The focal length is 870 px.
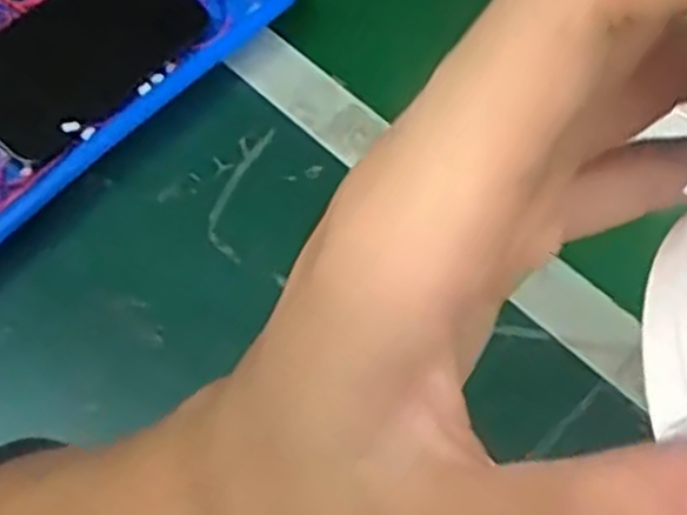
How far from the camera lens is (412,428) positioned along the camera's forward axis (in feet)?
0.41

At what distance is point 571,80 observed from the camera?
111mm

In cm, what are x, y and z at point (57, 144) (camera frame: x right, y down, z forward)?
(-15.4, -6.2, 48.1)

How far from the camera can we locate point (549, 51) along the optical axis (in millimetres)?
108

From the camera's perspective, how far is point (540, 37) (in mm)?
108

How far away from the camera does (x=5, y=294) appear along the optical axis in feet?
1.50

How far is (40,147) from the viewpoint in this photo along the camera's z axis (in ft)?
1.58

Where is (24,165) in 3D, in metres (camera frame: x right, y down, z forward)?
(-0.173, -0.050, 0.483)

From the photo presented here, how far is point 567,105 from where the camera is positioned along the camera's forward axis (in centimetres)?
11.3

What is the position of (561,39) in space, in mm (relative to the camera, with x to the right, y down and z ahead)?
(28, -27, 107)

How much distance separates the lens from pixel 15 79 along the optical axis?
492 millimetres

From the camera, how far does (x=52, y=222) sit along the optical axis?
0.46m
